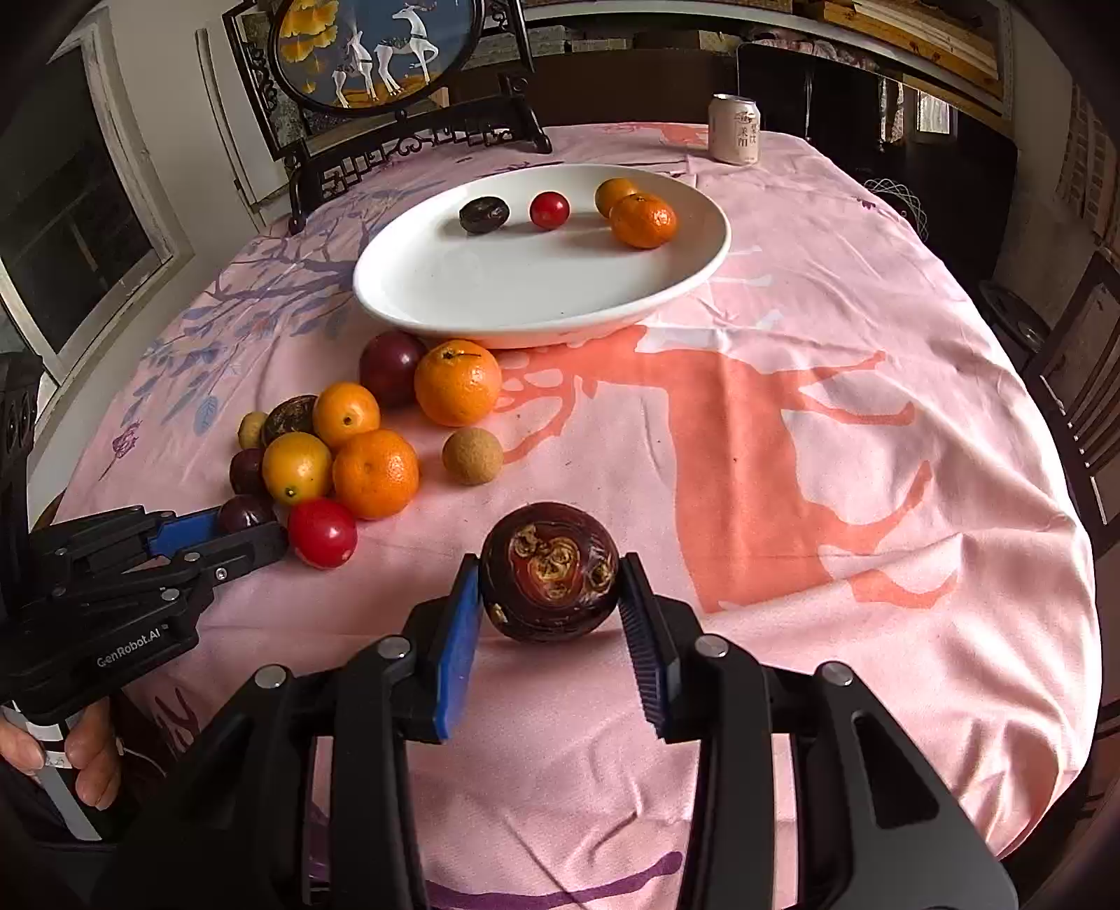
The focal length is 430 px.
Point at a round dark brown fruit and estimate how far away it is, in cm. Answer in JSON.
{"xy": [552, 596], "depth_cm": 10.5}
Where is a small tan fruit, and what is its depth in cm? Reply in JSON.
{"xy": [472, 456], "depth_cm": 16.8}
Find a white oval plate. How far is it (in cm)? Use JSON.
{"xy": [489, 308], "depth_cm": 24.6}
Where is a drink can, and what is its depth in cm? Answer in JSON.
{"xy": [734, 129], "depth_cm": 36.2}
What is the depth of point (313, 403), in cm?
18.4
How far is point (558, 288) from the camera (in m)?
0.249
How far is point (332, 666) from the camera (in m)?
0.134
